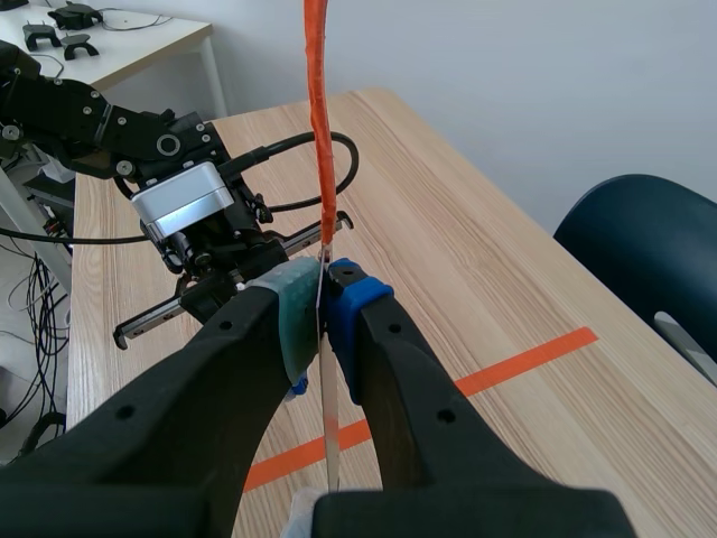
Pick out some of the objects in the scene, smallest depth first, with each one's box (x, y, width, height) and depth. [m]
orange tape strip: [244, 327, 353, 165]; 0.392 m
black plastic part: [555, 175, 162, 183]; 0.545 m
black plastic part: [62, 34, 38, 27]; 1.026 m
white table: [0, 6, 227, 287]; 1.050 m
black plastic part: [22, 24, 40, 28]; 1.052 m

